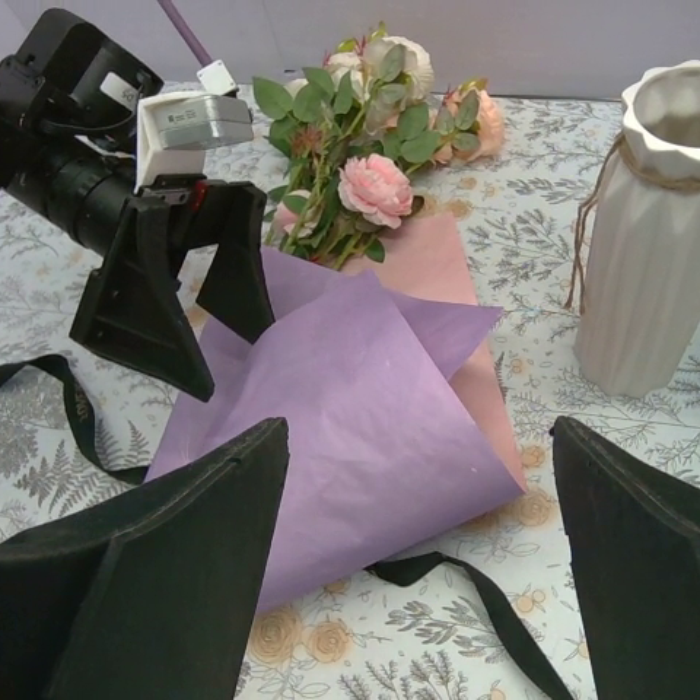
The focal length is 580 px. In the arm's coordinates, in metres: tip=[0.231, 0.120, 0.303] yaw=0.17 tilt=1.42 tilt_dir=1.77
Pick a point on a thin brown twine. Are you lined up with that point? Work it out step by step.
Thin brown twine: pixel (680, 185)
Spot straight below the gripper: (488, 598)
Gap right in the picture ~ 0.115 m
Gap up in the picture ~ 0.154 m
Picture right, in the arm's axes = (cos(yaw), sin(yaw)) = (cos(0.17), sin(0.17)) = (0.986, 0.169)
Picture up, in the arm's axes = (-sin(yaw), cos(yaw)) = (-0.169, 0.986)
Move = gap right * picture right + gap up * picture up = 0.115 * (0.986, 0.169) + 0.154 * (-0.169, 0.986) = (0.087, 0.171) m
New position = tip + move = (0.231, 0.120) + (0.087, 0.171) = (0.318, 0.291) m
Distance to move = sqrt(0.087**2 + 0.171**2) = 0.192 m
Lined up (within 0.02 m)? 0.192 >= 0.02, so no
